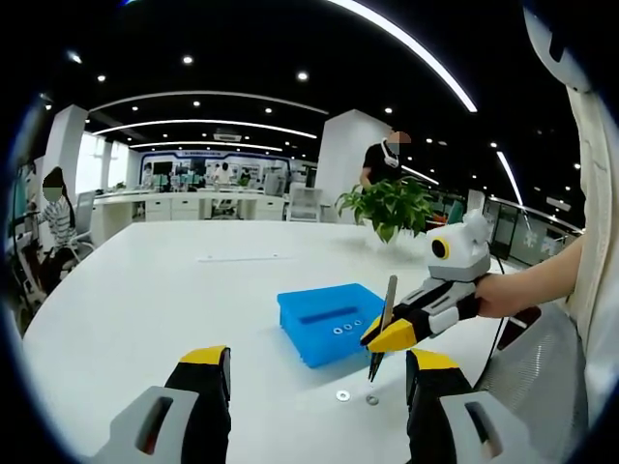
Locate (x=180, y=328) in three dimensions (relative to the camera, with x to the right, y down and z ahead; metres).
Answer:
(-0.217, 0.117, 0.245)

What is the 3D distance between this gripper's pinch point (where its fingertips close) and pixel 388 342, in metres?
0.09

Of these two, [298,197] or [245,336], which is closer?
[245,336]

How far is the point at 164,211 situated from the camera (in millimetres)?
1986

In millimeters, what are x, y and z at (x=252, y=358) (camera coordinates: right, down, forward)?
(-90, 140, 234)

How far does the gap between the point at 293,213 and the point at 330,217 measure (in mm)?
613

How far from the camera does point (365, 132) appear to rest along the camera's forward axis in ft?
9.75

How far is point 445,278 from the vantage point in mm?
215

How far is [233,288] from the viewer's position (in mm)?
393

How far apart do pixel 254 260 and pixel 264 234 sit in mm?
311

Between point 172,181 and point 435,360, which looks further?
point 172,181

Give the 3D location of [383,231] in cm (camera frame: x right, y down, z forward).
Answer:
(24.1, -8.0, 75.7)

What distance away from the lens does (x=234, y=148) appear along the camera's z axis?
185.35 inches

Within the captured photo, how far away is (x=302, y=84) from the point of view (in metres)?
2.43

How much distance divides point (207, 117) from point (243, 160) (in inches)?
65.43

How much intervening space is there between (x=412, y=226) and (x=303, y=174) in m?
4.91

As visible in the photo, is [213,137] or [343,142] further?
[213,137]

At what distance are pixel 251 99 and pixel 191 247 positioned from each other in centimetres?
387.2

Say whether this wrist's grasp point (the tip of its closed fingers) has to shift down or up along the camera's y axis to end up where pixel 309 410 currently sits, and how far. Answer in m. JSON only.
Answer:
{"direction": "down", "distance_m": 0.113}

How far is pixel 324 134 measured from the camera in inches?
142.42

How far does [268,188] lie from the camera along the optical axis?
3.38m

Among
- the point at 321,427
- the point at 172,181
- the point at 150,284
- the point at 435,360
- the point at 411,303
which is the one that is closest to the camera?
the point at 435,360

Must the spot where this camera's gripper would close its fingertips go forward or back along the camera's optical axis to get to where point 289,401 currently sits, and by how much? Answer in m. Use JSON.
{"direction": "forward", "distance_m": 0.065}

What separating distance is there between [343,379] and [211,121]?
5.24m

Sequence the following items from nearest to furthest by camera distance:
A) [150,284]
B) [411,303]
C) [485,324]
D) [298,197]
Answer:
[411,303] → [150,284] → [485,324] → [298,197]

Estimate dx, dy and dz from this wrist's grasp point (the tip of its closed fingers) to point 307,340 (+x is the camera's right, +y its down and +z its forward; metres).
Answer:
(-0.020, 0.045, 0.107)

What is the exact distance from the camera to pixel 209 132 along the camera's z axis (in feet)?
14.03
